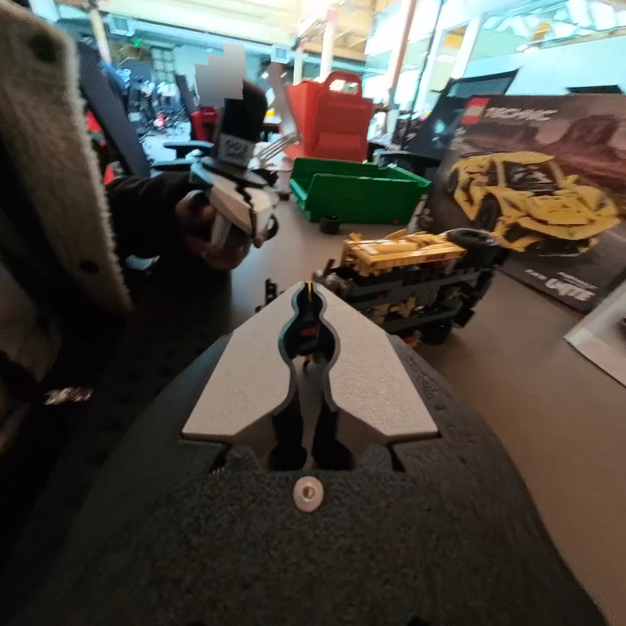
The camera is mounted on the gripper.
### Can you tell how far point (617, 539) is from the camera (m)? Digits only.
0.174

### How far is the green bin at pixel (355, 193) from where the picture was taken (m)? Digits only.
0.582

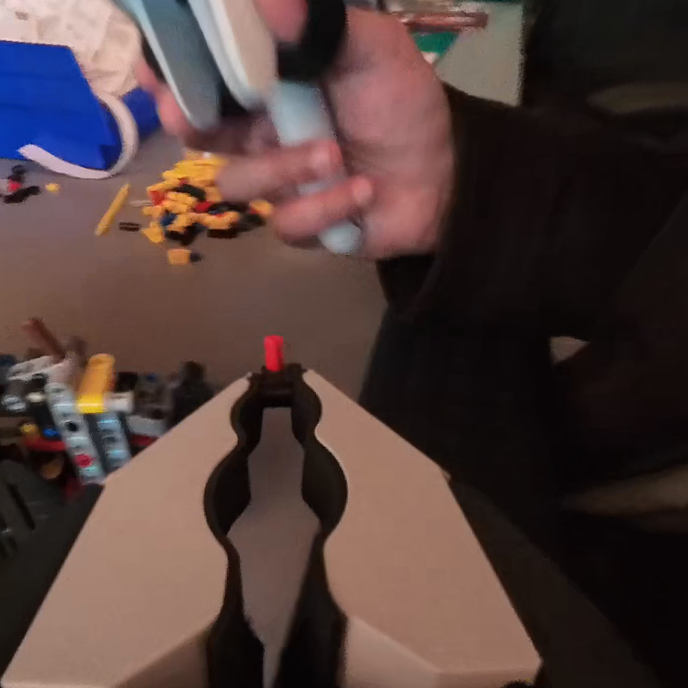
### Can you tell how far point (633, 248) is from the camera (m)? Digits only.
0.311

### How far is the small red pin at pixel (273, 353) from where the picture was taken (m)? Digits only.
0.144

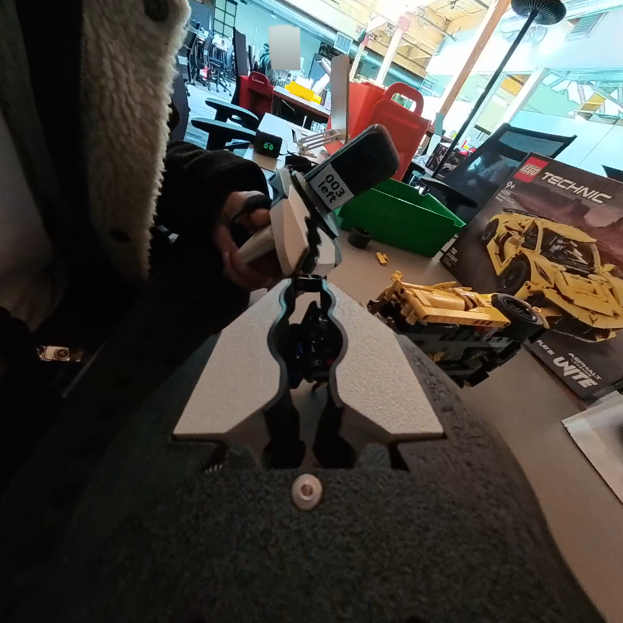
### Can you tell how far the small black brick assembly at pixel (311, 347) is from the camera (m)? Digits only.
0.173

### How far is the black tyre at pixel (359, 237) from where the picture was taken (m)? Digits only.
0.531

